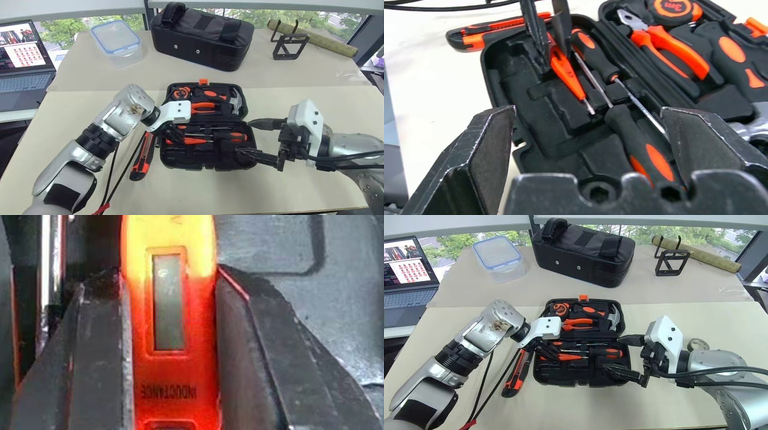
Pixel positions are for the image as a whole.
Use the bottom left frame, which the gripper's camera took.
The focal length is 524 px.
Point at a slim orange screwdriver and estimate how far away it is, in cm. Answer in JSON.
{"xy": [159, 242], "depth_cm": 8.9}
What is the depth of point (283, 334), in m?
0.073
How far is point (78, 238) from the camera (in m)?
0.113
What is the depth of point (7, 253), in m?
0.098
